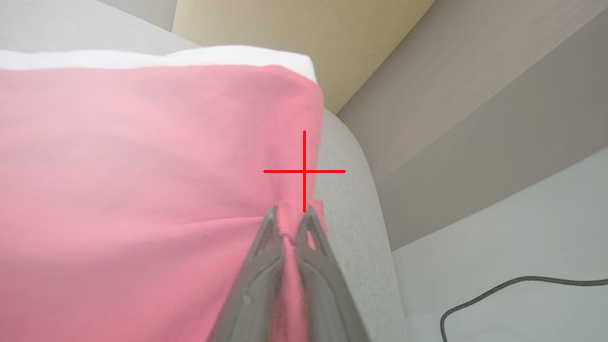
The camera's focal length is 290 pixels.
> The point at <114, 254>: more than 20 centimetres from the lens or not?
No.
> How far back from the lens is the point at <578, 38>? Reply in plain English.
It's 27.2 centimetres away.
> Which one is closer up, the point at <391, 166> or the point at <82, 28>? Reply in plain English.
The point at <82, 28>, I think.
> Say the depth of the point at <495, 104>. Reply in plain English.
It's about 32.6 centimetres away.
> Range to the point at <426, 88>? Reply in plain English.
It's roughly 40.2 centimetres from the lens.
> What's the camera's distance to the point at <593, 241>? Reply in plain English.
Depth: 39.7 centimetres.
